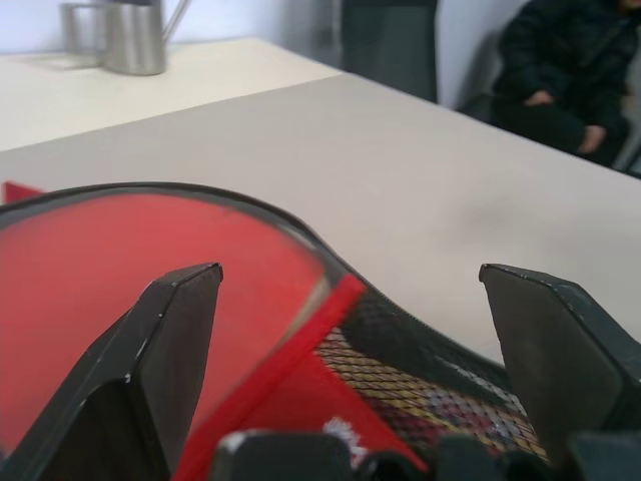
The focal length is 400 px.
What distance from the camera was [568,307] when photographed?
70 mm

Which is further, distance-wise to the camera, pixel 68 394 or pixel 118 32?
pixel 118 32

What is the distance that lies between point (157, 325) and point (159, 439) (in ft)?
0.061

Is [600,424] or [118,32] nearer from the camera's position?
[600,424]

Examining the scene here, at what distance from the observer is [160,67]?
521 mm

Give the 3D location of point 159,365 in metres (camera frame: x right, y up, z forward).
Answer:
(-0.026, -0.020, 0.065)

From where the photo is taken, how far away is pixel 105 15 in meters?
0.467

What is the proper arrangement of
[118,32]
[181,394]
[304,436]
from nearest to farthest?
[304,436], [181,394], [118,32]

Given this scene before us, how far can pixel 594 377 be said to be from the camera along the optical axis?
6.3cm

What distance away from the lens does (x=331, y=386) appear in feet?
0.521

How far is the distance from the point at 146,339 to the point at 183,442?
0.082ft

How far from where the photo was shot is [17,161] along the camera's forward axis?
0.922ft

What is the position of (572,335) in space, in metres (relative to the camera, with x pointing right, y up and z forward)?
(0.044, -0.016, 0.068)

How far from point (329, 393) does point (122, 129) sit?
12.79 inches

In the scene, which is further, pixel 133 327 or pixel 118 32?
pixel 118 32

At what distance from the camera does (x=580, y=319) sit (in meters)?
0.068

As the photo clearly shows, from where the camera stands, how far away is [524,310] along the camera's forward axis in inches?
3.28

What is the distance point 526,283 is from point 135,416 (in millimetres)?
77

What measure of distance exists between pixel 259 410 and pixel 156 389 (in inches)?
3.68

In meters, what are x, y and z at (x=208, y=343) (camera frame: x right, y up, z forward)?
(-0.027, -0.024, 0.094)

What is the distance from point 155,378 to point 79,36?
0.565 meters

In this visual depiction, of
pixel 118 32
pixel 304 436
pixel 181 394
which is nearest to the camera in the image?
pixel 304 436

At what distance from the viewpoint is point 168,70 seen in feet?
1.747
